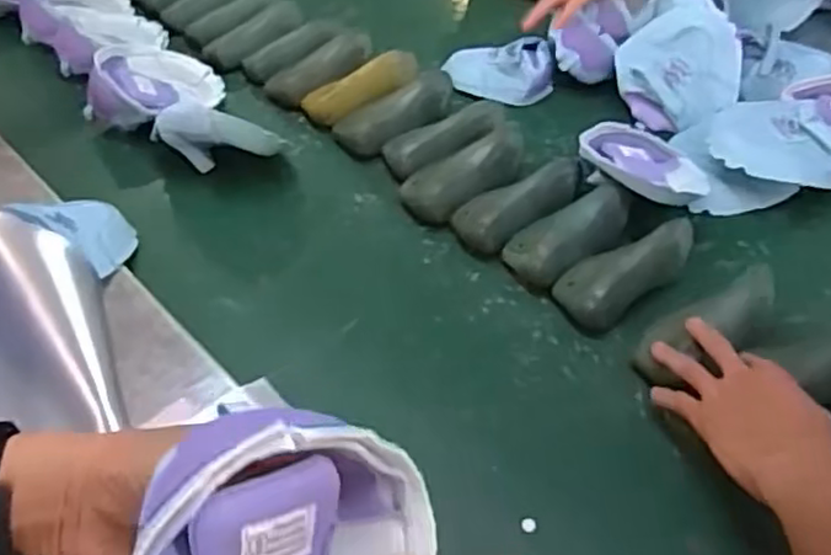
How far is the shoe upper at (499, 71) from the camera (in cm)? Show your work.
Edges: (452, 86), (555, 64)
Real size ~ 14.2 cm
Apparent size = sqrt((555 - 452)**2 + (86 - 64)**2) = 105 px
Focal length ~ 780 px
Depth = focal length * real size / apparent size = 780 * 14.2 / 105 = 105.5 cm
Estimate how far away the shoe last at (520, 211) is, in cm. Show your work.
Edges: (456, 240), (581, 167)
Real size ~ 15.7 cm
Apparent size = sqrt((581 - 456)**2 + (240 - 167)**2) = 145 px
Depth = focal length * real size / apparent size = 780 * 15.7 / 145 = 84.5 cm
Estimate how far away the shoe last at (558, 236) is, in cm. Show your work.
Edges: (512, 276), (630, 197)
Real size ~ 14.9 cm
Apparent size = sqrt((630 - 512)**2 + (276 - 197)**2) = 142 px
Depth = focal length * real size / apparent size = 780 * 14.9 / 142 = 81.8 cm
